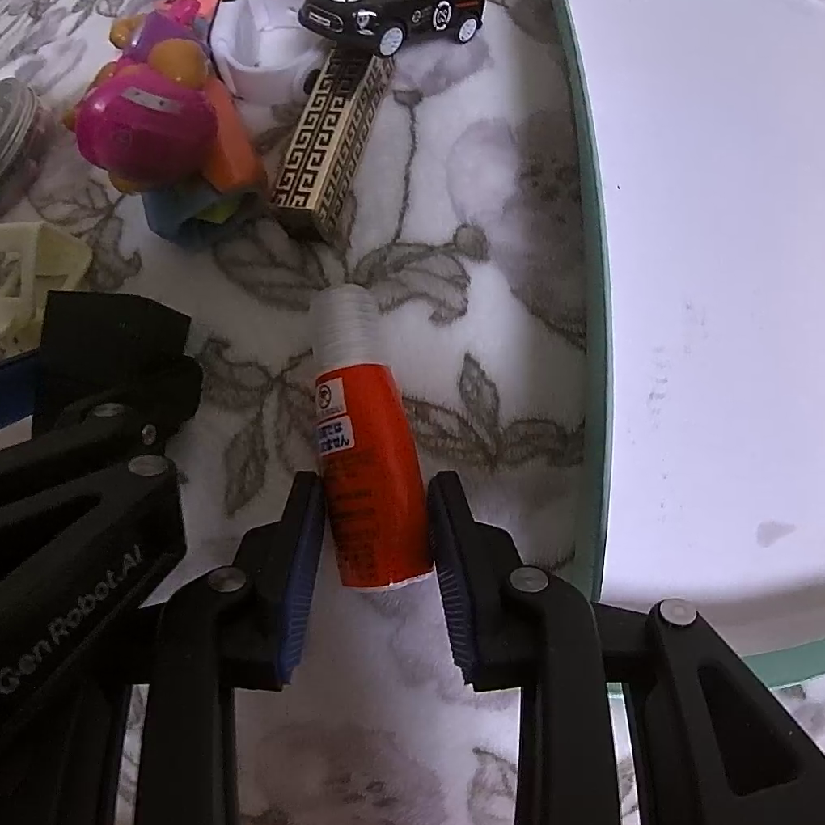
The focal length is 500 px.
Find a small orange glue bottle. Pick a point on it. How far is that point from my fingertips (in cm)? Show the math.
Where the fingertips would meet: pixel (376, 493), depth ≈ 12.9 cm
Small orange glue bottle: pixel (365, 441), depth ≈ 11.0 cm
Forward = object depth - fingertip depth = 11.0 - 12.9 = -1.9 cm
Right of the fingertips ≈ -0.3 cm
Down from the fingertips ≈ -1.8 cm
Distance = √(forward² + right² + down²) = √((-1.9)² + (-0.3)² + (-1.8)²) = 2.6 cm
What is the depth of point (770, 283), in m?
0.115
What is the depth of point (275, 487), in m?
0.134
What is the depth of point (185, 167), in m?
0.124
